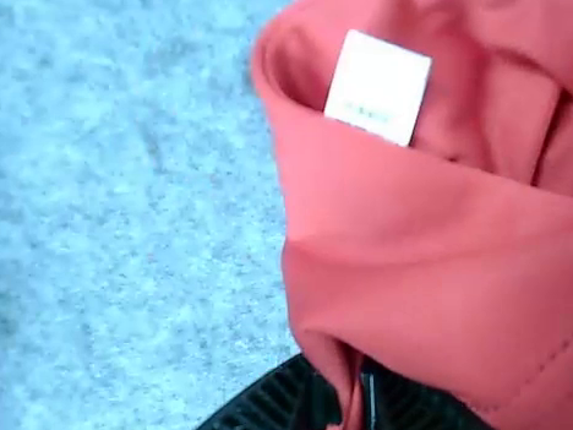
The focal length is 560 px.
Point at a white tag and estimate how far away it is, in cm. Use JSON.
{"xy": [378, 83], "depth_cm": 10.5}
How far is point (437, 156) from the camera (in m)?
0.108
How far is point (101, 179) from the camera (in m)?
0.127
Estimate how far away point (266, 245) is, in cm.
13.1
